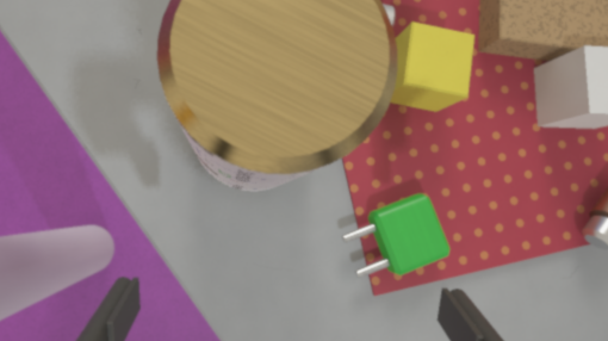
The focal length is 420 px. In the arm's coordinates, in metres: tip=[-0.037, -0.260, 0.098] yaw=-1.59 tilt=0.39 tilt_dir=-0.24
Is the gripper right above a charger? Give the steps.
Charger: pixel (403, 236)
Where the gripper would land: (268, 269)
Error right in the picture ≈ 0.067 m
Error up in the picture ≈ 0.020 m
Picture right, in the arm's axes = (cos(yaw), sin(yaw)) = (cos(-1.59), sin(-1.59)) = (-0.019, -1.000)
Picture up, in the arm's axes = (-sin(yaw), cos(yaw)) = (1.000, -0.019)
Move = error right × picture right + error up × picture up = 0.067 × (-0.019, -1.000) + 0.020 × (1.000, -0.019) = (0.019, -0.067) m
Target = tip + move = (-0.037, -0.260) + (0.019, -0.067) = (-0.018, -0.327) m
Distance to move = √(0.019² + (-0.067)²) = 0.070 m
Lined up (within 0.02 m)? 0.070 ≥ 0.02, so no
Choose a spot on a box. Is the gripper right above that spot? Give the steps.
Box: pixel (547, 20)
Where the gripper would land: (268, 269)
Error right in the picture ≈ 0.146 m
Error up in the picture ≈ 0.139 m
Picture right, in the arm's axes = (cos(yaw), sin(yaw)) = (cos(-1.59), sin(-1.59)) = (-0.019, -1.000)
Picture up, in the arm's axes = (-sin(yaw), cos(yaw)) = (1.000, -0.019)
Move = error right × picture right + error up × picture up = 0.146 × (-0.019, -1.000) + 0.139 × (1.000, -0.019) = (0.136, -0.149) m
Target = tip + move = (-0.037, -0.260) + (0.136, -0.149) = (0.099, -0.409) m
Distance to move = √(0.136² + (-0.149)²) = 0.202 m
Lined up (within 0.02 m)? 0.202 ≥ 0.02, so no
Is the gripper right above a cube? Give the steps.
Cube: pixel (432, 67)
Where the gripper would land: (268, 269)
Error right in the picture ≈ 0.074 m
Error up in the picture ≈ 0.103 m
Picture right, in the arm's axes = (cos(yaw), sin(yaw)) = (cos(-1.59), sin(-1.59)) = (-0.019, -1.000)
Picture up, in the arm's axes = (-sin(yaw), cos(yaw)) = (1.000, -0.019)
Move = error right × picture right + error up × picture up = 0.074 × (-0.019, -1.000) + 0.103 × (1.000, -0.019) = (0.102, -0.076) m
Target = tip + move = (-0.037, -0.260) + (0.102, -0.076) = (0.065, -0.336) m
Distance to move = √(0.102² + (-0.076)²) = 0.127 m
Lined up (within 0.02 m)? 0.127 ≥ 0.02, so no
